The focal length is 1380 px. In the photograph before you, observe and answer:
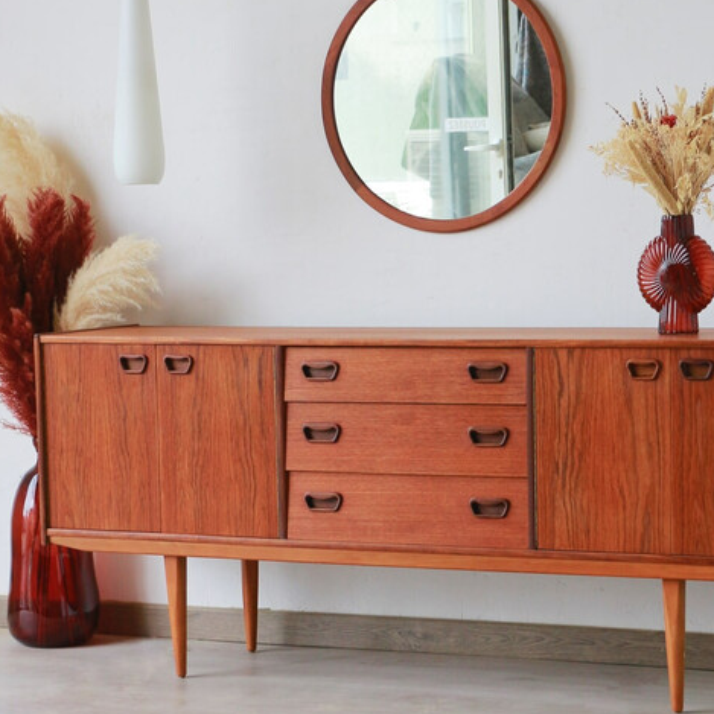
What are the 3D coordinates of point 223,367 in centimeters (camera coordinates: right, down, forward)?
(-31, 2, 321)

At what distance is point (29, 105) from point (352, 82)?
99cm

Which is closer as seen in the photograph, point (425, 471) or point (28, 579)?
point (425, 471)

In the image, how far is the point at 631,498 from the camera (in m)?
2.86

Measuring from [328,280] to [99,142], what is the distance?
2.58 feet

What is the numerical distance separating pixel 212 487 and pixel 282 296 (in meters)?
0.64

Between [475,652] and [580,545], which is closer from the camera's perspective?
[580,545]

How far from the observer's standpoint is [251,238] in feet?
12.1

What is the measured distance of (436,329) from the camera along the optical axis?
3.33 m

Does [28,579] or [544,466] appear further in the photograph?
[28,579]

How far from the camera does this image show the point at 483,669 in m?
3.37

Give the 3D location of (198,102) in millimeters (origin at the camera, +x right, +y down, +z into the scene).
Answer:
(-425, -684, 3722)

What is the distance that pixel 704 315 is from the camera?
3.23 m

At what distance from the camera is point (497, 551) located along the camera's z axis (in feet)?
9.81

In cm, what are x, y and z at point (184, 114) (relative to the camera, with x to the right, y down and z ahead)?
(-46, -65, 374)

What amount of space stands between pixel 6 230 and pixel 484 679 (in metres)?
1.65

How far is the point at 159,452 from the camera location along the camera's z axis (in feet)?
10.8

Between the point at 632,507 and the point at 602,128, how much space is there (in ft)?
3.19

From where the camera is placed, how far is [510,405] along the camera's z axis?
2955 millimetres

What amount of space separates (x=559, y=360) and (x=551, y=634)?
862mm

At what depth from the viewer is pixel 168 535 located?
329 cm
